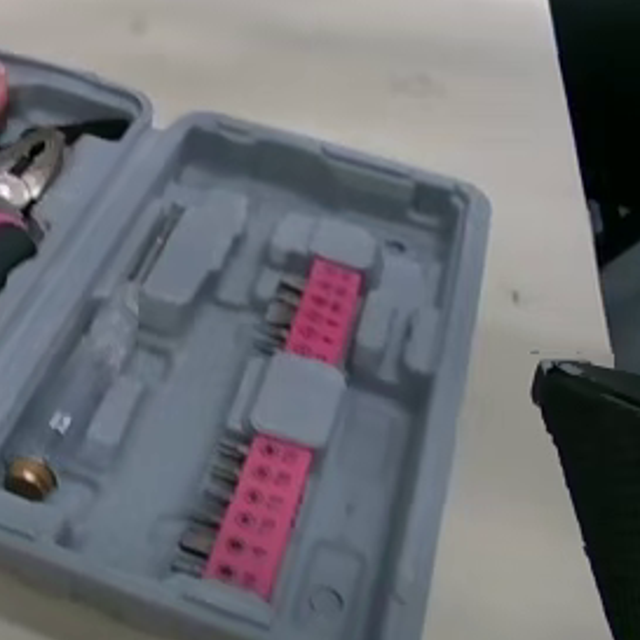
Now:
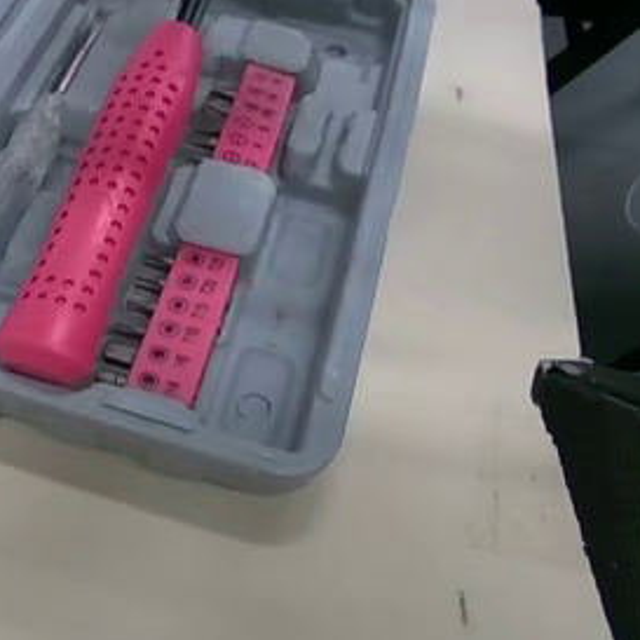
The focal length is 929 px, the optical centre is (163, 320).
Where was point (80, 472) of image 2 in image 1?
out of view
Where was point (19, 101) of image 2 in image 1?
[100, 289]
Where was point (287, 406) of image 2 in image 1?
[358, 604]
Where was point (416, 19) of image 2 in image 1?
[473, 222]
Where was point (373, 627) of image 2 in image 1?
out of view
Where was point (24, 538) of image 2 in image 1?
out of view
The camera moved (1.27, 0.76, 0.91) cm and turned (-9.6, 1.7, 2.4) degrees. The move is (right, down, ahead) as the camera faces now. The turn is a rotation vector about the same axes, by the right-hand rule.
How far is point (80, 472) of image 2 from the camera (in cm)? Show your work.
Match in image 1: out of view, so can't triangulate
Depth by eye ≈ 21.7 cm
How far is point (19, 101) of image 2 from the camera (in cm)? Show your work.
Match in image 1: (100, 289)
Lens distortion: small
Without the rotation = (100, 289) rotated by (9.6, -1.7, -2.4) degrees = (66, 134)
Shift in x = 66 - 19 = 47 px
Pixels from centre = 66 - 163 = -97 px
Depth = (focal length × move right - pixels from centre × move ahead) / shift = (929 × 1.27 - (-97) × 0.91) / 47 = (1179.83 - (-88.27)) / 47 = 1268.1 / 47 = 27.0 cm
